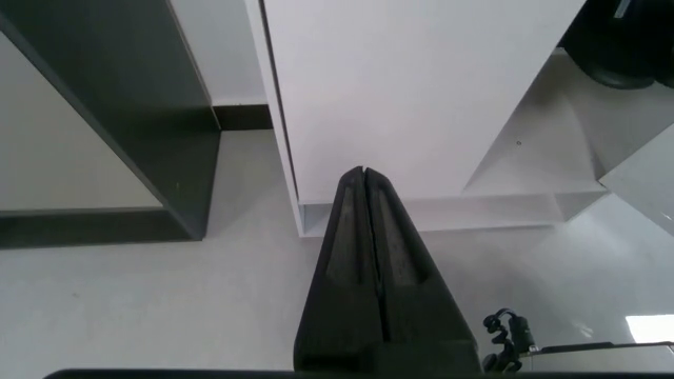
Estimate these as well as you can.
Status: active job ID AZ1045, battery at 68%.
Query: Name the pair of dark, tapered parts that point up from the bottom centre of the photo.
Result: The gripper's fingers
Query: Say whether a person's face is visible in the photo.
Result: No, there is no person's face visible in the photo.
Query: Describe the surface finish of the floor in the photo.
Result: The floor is pale grey and smooth, with a slight sheen and a few small specks.
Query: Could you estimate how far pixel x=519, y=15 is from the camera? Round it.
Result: Roughly 25 cm.
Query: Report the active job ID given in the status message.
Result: AZ1045
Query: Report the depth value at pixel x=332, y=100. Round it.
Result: Depth: 31 cm.
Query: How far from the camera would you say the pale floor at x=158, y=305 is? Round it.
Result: It's about 53 cm away.
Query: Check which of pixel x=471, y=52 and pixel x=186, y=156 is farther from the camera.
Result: Pixel x=186, y=156 is farther.
